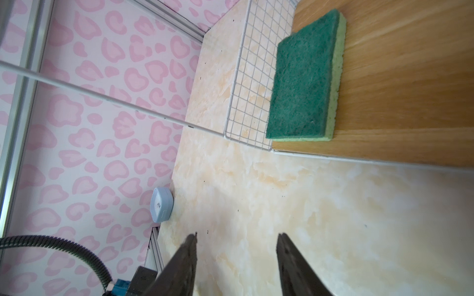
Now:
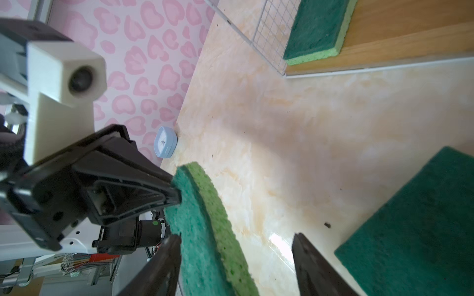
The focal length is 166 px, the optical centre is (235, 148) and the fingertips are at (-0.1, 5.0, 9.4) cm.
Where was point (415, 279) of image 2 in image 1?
out of view
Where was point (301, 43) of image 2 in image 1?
[283, 124]
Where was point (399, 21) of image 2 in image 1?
[404, 108]
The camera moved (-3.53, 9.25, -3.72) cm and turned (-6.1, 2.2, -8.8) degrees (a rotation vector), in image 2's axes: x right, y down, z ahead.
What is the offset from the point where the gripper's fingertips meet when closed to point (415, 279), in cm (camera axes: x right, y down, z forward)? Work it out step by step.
Same point in image 1: out of view, so can't triangulate
Estimated depth ~ 11.2 cm
Right of the camera ~ 12.2 cm
Down from the camera ~ 8.3 cm
From the fingertips = (right, down, depth) - fingertips = (12.2, 8.3, 11.2) - (-0.1, 5.0, 9.4) = (12.3, 3.3, 1.8) cm
Between the fingers? no
